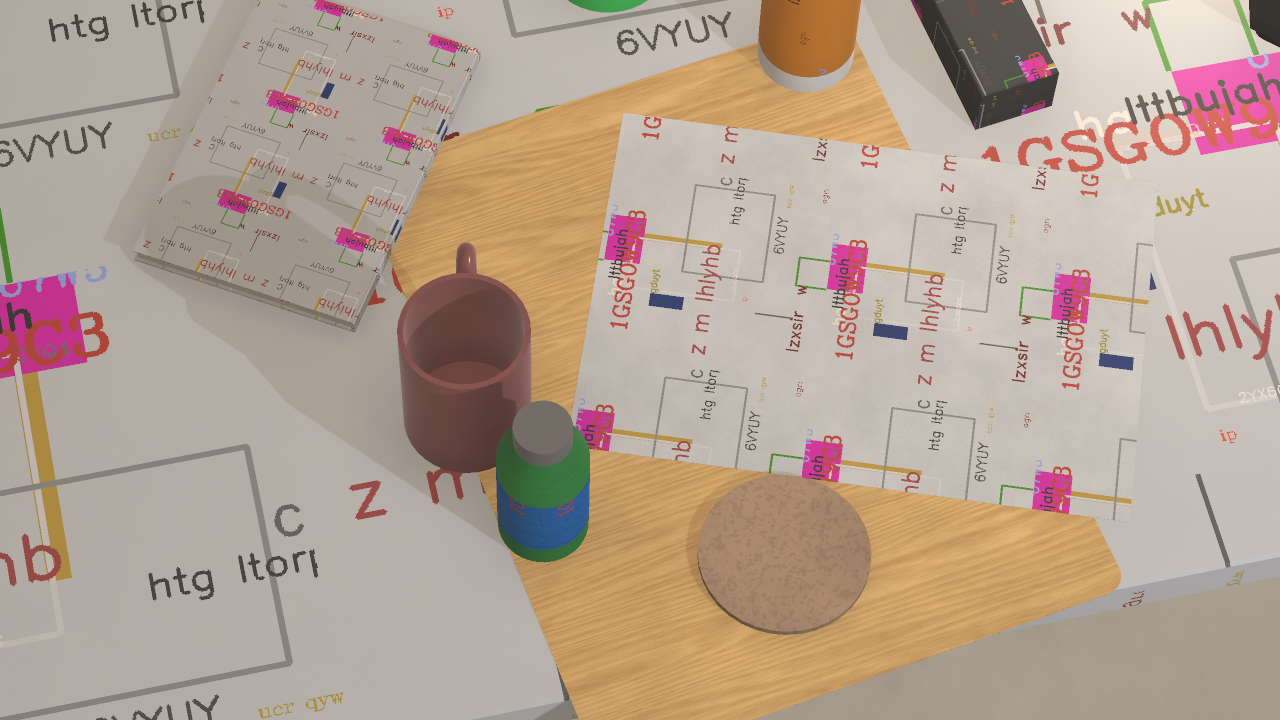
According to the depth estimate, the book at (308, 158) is 1.96 m from the camera.
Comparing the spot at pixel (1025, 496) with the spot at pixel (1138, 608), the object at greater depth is the spot at pixel (1138, 608).
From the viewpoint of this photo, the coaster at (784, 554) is 1.86 m away.
